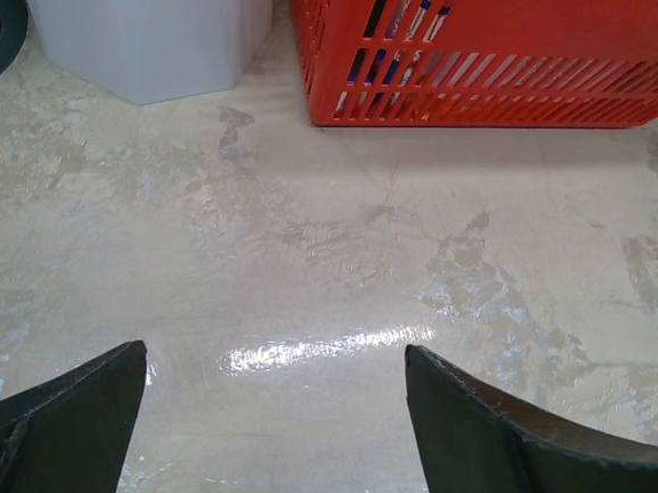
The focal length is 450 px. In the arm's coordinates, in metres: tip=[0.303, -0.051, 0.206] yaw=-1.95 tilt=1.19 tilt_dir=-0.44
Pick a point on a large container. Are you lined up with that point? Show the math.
Large container: pixel (149, 51)
Where the gripper would land if it went straight down: (242, 399)
Gap right in the picture ≈ -0.086 m
Gap up in the picture ≈ 0.252 m
Picture right, in the arm's axes = (cos(yaw), sin(yaw)) = (cos(-1.95), sin(-1.95)) = (-0.370, -0.929)
Picture up, in the arm's axes = (-sin(yaw), cos(yaw)) = (0.929, -0.370)
Move = gap right * picture right + gap up * picture up = -0.086 * (-0.370, -0.929) + 0.252 * (0.929, -0.370) = (0.266, -0.013) m
New position = tip + move = (0.303, -0.051) + (0.266, -0.013) = (0.569, -0.064) m
Length of the move = sqrt(0.266^2 + (-0.013)^2) = 0.266 m
Lined up (within 0.02 m)? 0.266 >= 0.02, so no
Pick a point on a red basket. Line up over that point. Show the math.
Red basket: pixel (547, 63)
Where the gripper would land if it went straight down: (242, 399)
Gap right in the picture ≈ 0.222 m
Gap up in the picture ≈ 0.252 m
Picture right, in the arm's axes = (cos(yaw), sin(yaw)) = (cos(-1.95), sin(-1.95)) = (-0.370, -0.929)
Picture up, in the arm's axes = (-sin(yaw), cos(yaw)) = (0.929, -0.370)
Move = gap right * picture right + gap up * picture up = 0.222 * (-0.370, -0.929) + 0.252 * (0.929, -0.370) = (0.152, -0.299) m
New position = tip + move = (0.303, -0.051) + (0.152, -0.299) = (0.455, -0.350) m
Length of the move = sqrt(0.152^2 + (-0.299)^2) = 0.335 m
Lined up before the move (within 0.02 m)? 0.335 >= 0.02, so no
